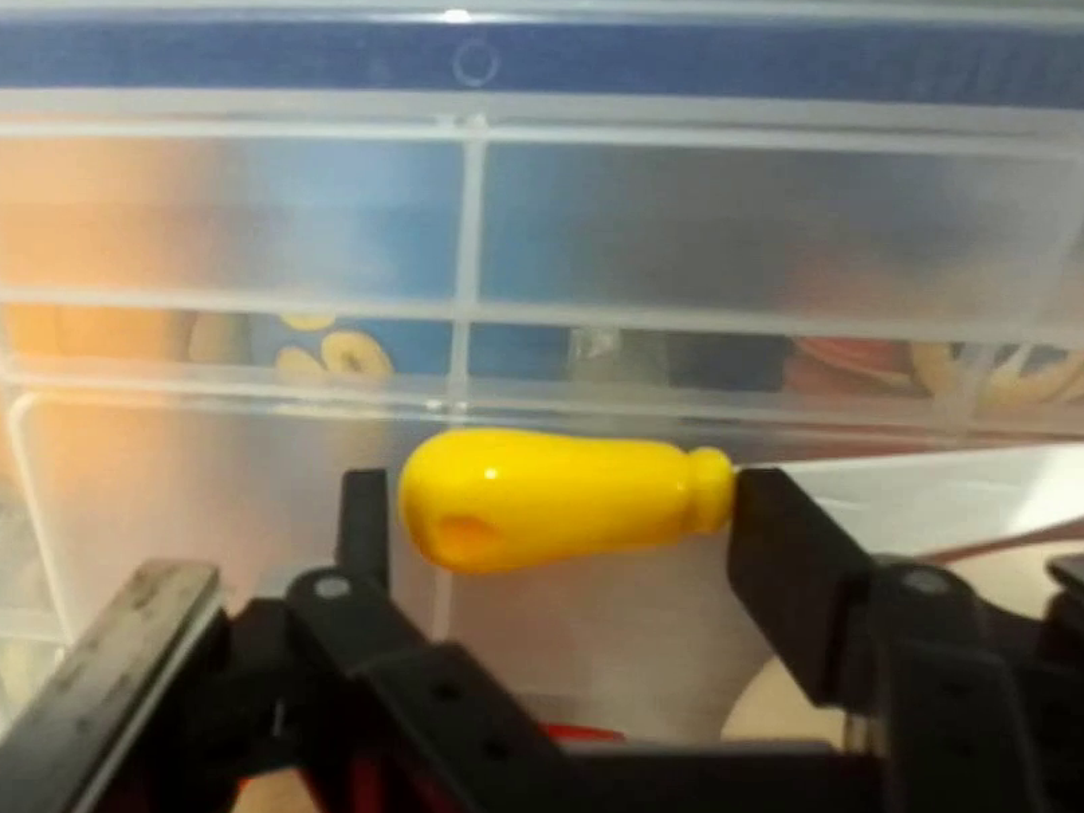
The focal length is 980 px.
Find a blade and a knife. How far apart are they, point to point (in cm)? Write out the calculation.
Blade: pixel (1016, 484), depth ≈ 16.8 cm
Knife: pixel (667, 495), depth ≈ 16.0 cm
Offset across the image ≈ 6.1 cm
Depth offset = 16.8 - 16.0 = 0.8 cm
Distance = √(offset across the image² + depth offset²) = √(6.1² + 0.8²) = 6.2 cm
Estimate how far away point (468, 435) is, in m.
0.166
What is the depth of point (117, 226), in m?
0.157
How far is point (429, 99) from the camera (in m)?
0.145
